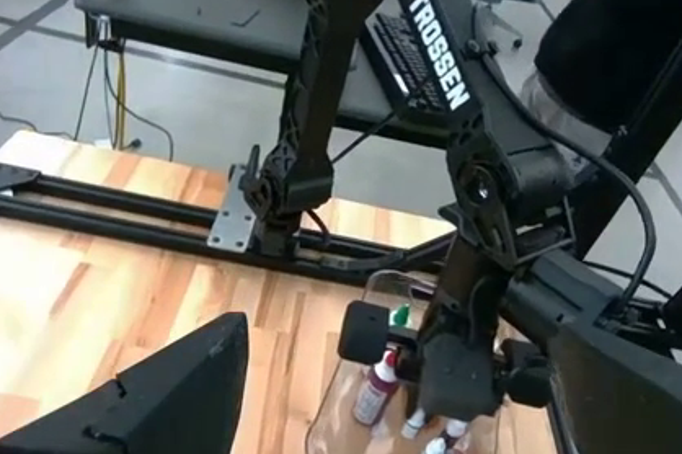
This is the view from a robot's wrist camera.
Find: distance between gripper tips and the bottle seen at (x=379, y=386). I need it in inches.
17.1 inches
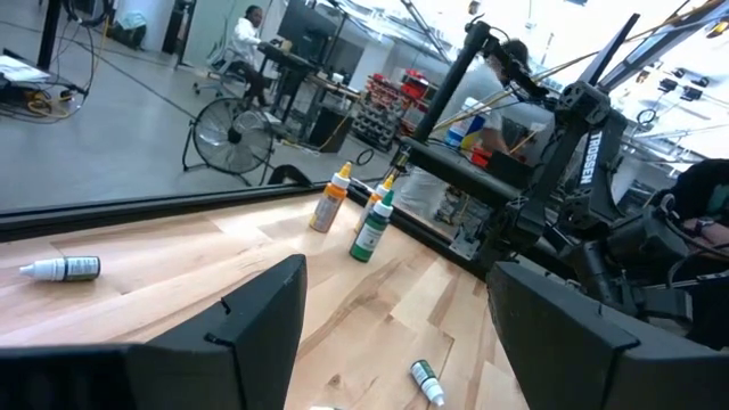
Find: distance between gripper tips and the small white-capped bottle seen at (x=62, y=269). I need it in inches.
12.7 inches
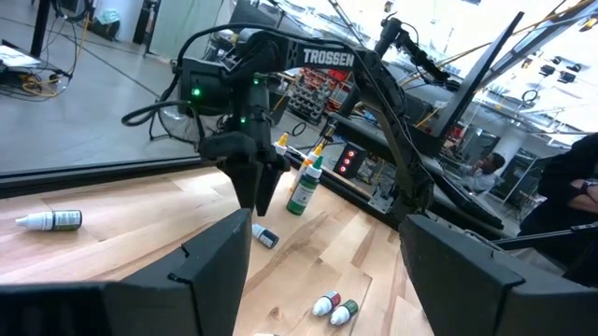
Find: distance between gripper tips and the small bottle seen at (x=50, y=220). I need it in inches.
12.6 inches
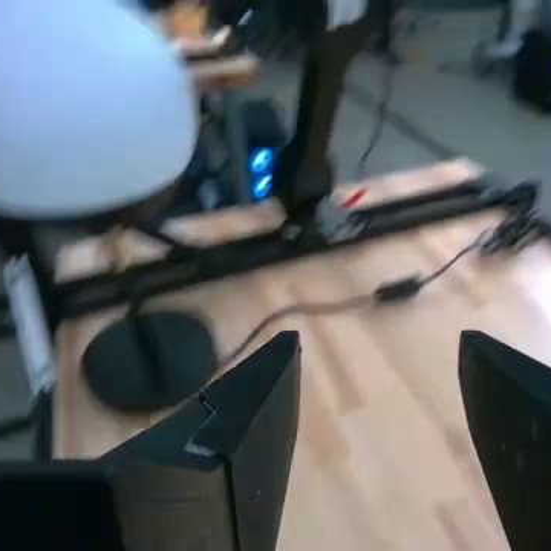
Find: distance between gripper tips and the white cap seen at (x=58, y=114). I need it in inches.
14.1 inches
